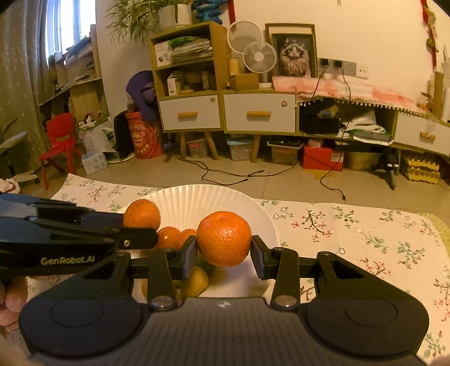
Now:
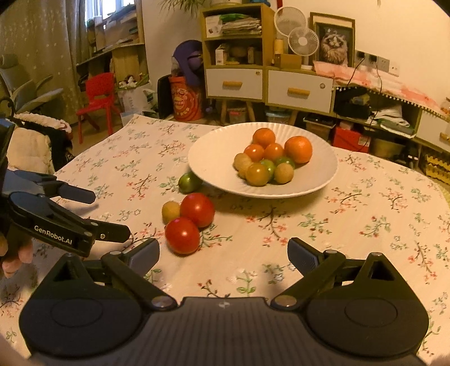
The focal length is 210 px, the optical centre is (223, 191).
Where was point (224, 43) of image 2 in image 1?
[176, 70]
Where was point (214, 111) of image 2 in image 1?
[174, 145]
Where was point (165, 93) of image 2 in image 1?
[123, 131]
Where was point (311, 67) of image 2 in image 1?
[271, 84]
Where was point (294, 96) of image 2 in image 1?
[254, 120]
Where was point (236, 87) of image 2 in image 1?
[192, 118]
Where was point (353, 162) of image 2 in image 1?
[312, 223]
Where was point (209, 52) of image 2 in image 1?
[162, 82]
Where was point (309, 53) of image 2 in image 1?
[267, 69]
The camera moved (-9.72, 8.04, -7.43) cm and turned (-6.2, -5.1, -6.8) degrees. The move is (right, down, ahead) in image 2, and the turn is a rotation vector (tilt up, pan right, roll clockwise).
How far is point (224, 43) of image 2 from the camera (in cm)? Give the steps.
Match in image 1: (176, 70)
Lens distortion: too large to triangulate
Depth ~ 106.3 cm
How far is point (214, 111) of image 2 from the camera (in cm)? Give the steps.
Match in image 1: (174, 145)
Lens distortion: too large to triangulate
Depth ~ 137.4 cm
